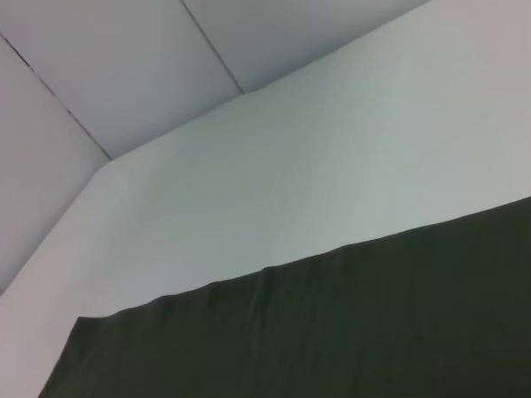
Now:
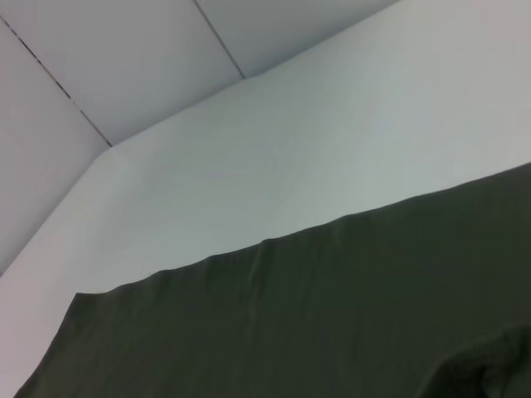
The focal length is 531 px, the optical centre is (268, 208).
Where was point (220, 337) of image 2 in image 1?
[222, 371]
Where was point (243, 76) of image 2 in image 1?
[242, 91]
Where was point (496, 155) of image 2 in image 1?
[495, 188]
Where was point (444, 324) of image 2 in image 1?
[447, 367]
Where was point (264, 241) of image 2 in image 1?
[264, 269]
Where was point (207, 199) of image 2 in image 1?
[208, 221]
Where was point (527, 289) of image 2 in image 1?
[529, 333]
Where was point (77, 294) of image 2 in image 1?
[79, 318]
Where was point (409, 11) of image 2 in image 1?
[406, 28]
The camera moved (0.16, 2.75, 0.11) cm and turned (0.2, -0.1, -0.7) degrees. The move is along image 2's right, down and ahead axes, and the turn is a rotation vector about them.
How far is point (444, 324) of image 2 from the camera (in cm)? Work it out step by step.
Match in image 1: (447, 367)
Lens distortion: small
Corrected for the turn = (447, 367) rotated by (-0.2, 0.1, 0.7) degrees = (446, 371)
Parallax in y = 371 - 324 = 47 px
Pixels from centre = 371 - 208 = 163 px
Depth = (focal length * move down - pixels from centre * move ahead) / parallax = (531 * 2.75 - 163 * 0.11) / 47 = (1460.25 - 17.93) / 47 = 1442.32 / 47 = 30.7 cm
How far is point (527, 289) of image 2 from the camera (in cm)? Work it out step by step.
Match in image 1: (529, 333)
Lens distortion: small
Corrected for the turn = (529, 333) rotated by (-0.2, 0.1, 0.7) degrees = (529, 338)
Parallax in y = 338 - 289 = 49 px
Pixels from centre = 338 - 208 = 130 px
Depth = (focal length * move down - pixels from centre * move ahead) / parallax = (531 * 2.75 - 130 * 0.11) / 49 = (1460.25 - 14.3) / 49 = 1445.95 / 49 = 29.5 cm
